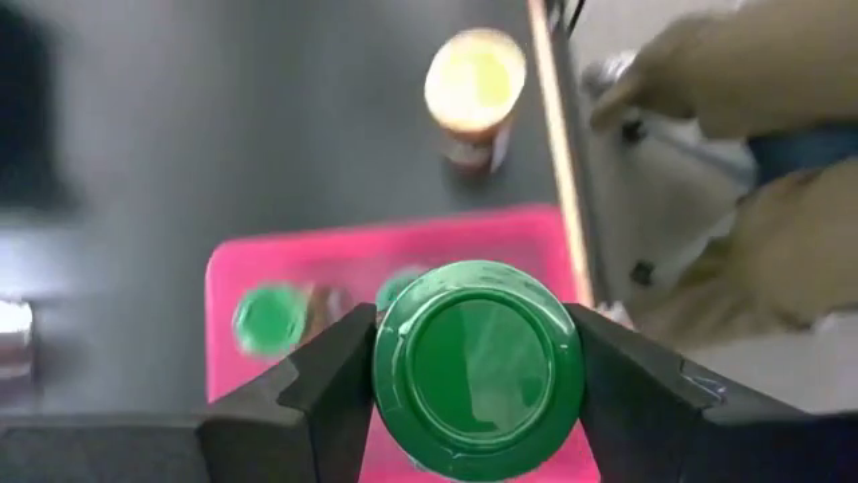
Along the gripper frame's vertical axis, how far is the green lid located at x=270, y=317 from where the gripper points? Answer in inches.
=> You'd move 2.9 inches down.
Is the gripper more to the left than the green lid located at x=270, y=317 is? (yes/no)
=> no
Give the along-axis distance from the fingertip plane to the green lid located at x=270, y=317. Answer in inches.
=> Looks like 5.3 inches.
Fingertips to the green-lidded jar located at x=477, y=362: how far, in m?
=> I'd put it at 0.021 metres.
